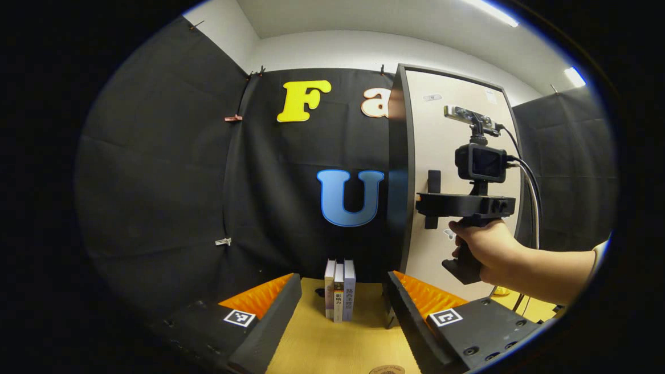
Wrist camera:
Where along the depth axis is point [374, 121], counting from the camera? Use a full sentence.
The range from the camera to point [374, 121] is 88.2 cm.
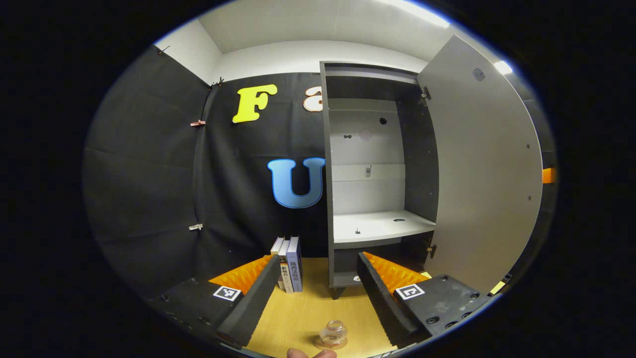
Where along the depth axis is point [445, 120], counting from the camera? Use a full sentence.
The range from the camera to point [445, 120] is 32.2 cm.
